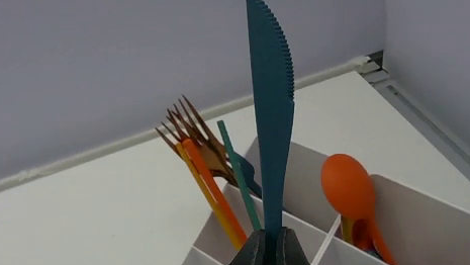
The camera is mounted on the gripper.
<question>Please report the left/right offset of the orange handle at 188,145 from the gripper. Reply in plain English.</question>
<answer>Estimate: 6.5cm left.</answer>
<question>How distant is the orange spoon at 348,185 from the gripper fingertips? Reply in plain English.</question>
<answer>The fingertips are 11.2cm from the orange spoon at 348,185.</answer>
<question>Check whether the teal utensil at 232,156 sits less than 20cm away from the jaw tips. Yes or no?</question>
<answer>Yes.</answer>
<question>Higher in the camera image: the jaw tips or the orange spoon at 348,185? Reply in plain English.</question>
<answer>In the camera image, the orange spoon at 348,185 appears higher than the jaw tips.</answer>
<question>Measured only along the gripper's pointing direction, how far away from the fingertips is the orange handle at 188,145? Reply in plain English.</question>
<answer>The orange handle at 188,145 is 12.6cm ahead.</answer>
